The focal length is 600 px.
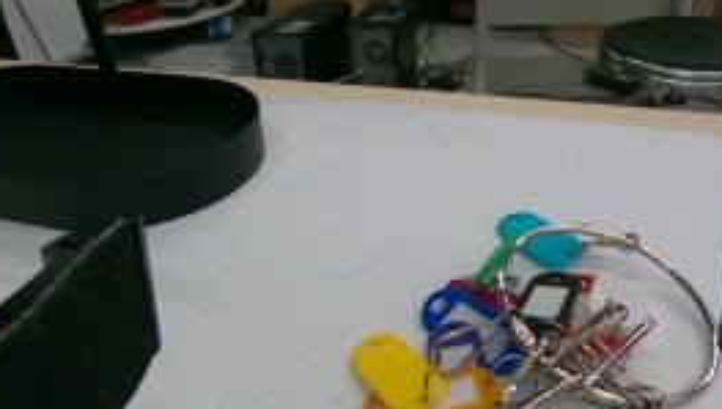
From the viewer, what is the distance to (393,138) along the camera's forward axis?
39.7cm

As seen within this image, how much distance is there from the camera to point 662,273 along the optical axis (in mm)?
266

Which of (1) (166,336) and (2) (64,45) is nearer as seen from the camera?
(1) (166,336)

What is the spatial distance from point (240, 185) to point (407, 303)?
0.142 meters

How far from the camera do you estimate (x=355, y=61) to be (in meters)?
1.858

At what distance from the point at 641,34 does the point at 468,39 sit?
1620 millimetres

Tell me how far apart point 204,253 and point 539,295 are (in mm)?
162

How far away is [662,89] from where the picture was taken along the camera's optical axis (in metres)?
1.009

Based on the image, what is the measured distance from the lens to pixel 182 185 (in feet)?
1.058

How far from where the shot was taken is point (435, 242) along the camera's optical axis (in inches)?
11.64

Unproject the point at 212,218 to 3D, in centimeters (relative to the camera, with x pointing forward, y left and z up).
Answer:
(32.8, 8.1, -0.8)

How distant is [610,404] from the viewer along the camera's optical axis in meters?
0.202

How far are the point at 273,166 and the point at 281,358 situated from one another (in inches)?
6.47

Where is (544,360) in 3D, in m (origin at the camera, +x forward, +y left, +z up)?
(0.210, -0.065, -0.056)

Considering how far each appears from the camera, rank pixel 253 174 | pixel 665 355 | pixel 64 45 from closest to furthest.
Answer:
pixel 665 355 → pixel 253 174 → pixel 64 45

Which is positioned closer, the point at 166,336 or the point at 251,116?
the point at 166,336

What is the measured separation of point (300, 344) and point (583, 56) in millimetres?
2425

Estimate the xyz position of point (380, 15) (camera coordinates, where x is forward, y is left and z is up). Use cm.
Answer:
(190.3, -6.2, 60.1)

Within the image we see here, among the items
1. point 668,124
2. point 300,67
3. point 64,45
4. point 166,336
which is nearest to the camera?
point 166,336

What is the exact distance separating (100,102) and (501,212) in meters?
0.321

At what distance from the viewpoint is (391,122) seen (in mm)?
420

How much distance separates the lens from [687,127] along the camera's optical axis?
0.390 m

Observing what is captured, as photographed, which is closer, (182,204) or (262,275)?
(262,275)
